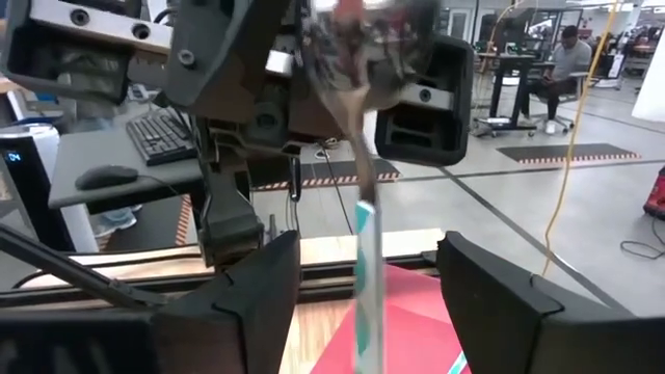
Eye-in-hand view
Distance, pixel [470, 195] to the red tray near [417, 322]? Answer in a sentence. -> The estimated distance from the red tray near [417, 322] to pixel [470, 195] is 2.52 m.
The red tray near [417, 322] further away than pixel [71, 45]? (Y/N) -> Y
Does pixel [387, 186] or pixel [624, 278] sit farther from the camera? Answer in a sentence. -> In this photo, of pixel [387, 186] and pixel [624, 278], the more distant one is pixel [387, 186].
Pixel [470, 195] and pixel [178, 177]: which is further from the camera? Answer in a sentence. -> Seen from the camera, of pixel [470, 195] and pixel [178, 177] the further one is pixel [470, 195].
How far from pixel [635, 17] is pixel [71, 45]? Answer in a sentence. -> Pixel [71, 45] and pixel [635, 17] are 6.80 m apart.
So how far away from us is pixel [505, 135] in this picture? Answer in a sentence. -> The distance between the lens and pixel [505, 135] is 4.20 m.
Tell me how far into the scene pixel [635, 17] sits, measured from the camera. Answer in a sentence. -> The estimated depth of pixel [635, 17] from the camera is 4.76 m.
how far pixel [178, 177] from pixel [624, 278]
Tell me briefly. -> Straight-line distance, pixel [178, 177] to pixel [624, 278]: 2.33 m.
